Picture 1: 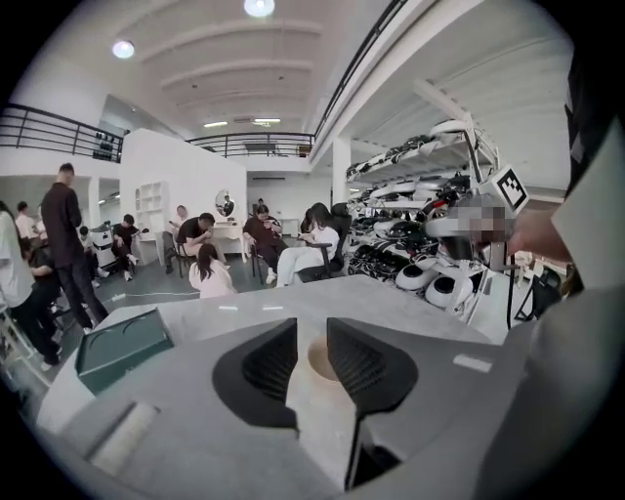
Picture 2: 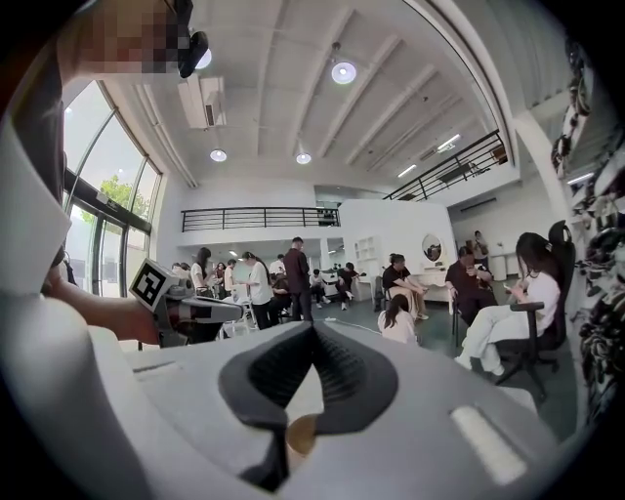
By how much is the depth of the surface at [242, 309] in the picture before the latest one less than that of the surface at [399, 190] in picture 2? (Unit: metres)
4.61 meters
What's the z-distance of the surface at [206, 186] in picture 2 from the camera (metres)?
approx. 4.73 meters
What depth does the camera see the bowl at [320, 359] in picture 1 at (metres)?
approx. 0.27 meters
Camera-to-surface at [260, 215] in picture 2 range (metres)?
approx. 5.21 meters
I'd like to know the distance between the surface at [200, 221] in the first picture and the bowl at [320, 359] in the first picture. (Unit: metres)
approx. 2.61 meters
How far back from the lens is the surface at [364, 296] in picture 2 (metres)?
approx. 4.30 meters
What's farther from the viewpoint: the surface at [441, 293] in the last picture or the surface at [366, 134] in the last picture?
the surface at [366, 134] in the last picture
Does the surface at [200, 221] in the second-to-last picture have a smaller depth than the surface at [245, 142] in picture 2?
yep
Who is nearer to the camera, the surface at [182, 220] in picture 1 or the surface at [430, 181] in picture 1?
the surface at [430, 181] in picture 1
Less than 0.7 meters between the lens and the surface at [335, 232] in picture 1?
nope
